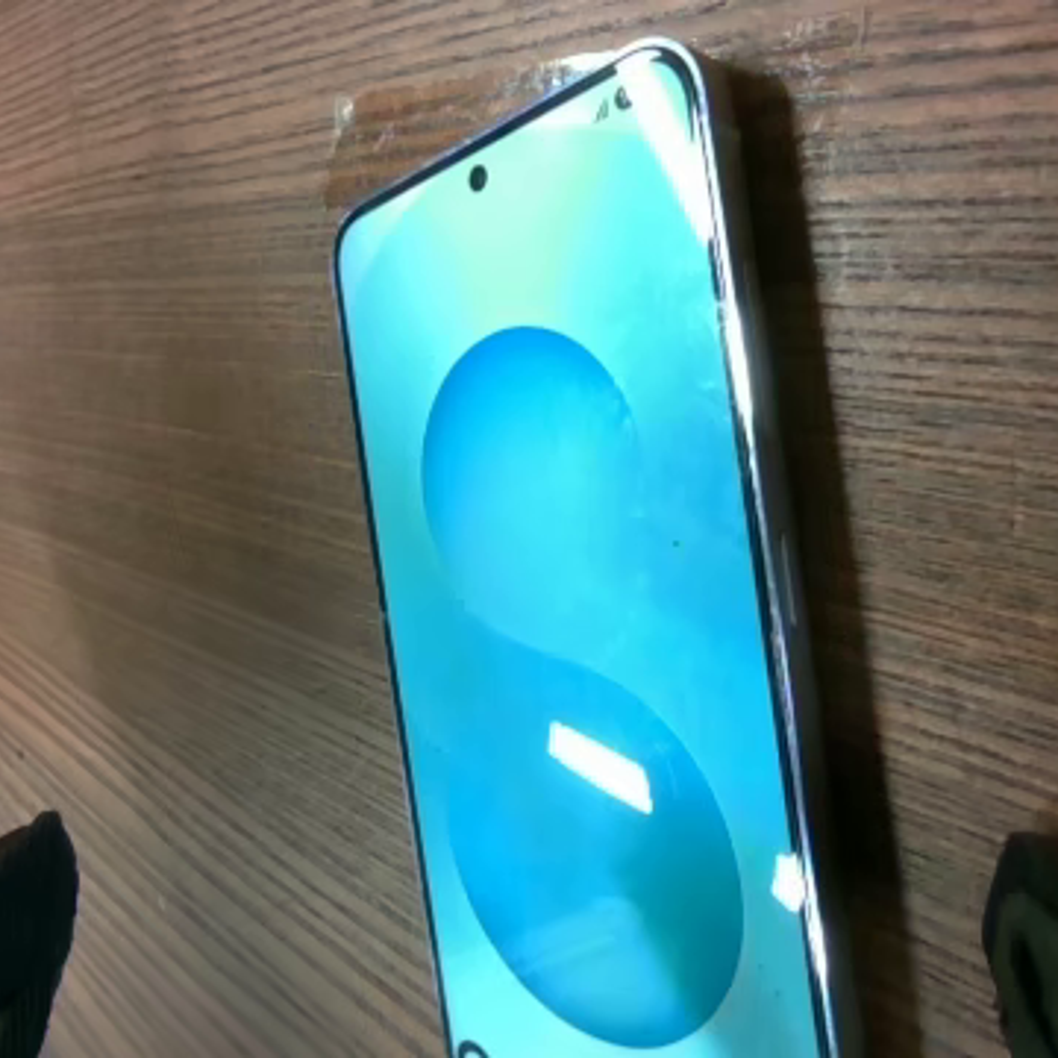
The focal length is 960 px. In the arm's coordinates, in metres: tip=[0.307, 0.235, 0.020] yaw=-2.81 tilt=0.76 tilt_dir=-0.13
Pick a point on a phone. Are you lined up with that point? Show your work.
Phone: at (559, 386)
Where the gripper would land if lowered vertically: (663, 805)
Error right in the image: about -0.016 m
Error up in the image: about 0.050 m
Image right, in the arm's axes = (cos(yaw), sin(yaw)) = (cos(-2.81), sin(-2.81)) = (-0.946, -0.326)
Image up, in the arm's axes = (-sin(yaw), cos(yaw)) = (0.326, -0.946)
Move = error right * image right + error up * image up = -0.016 * (-0.946, -0.326) + 0.050 * (0.326, -0.946) = (0.031, -0.042) m
Goal = tip + move = (0.307, 0.235) + (0.031, -0.042) = (0.338, 0.193) m
Distance to move = sqrt(0.031^2 + (-0.042)^2) = 0.052 m
Lined up (within 0.02 m)? 0.052 >= 0.02, so no
